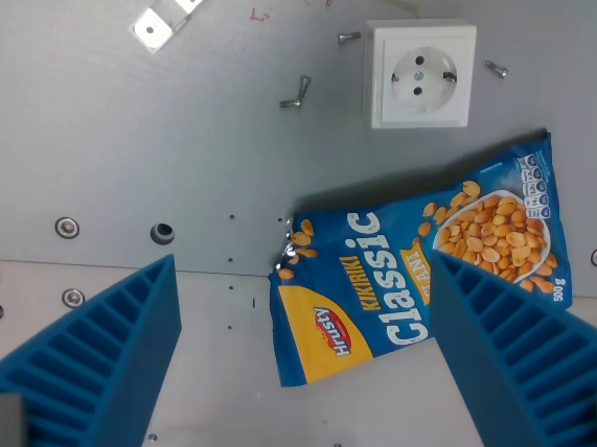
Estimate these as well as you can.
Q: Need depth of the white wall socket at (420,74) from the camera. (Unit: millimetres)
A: 339
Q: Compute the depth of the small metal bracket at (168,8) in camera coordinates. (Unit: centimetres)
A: 33.7
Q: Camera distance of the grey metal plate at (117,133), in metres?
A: 0.367
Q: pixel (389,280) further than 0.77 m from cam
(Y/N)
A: N.
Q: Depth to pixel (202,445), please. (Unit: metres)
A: 0.458
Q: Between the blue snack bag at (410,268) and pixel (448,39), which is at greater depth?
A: blue snack bag at (410,268)
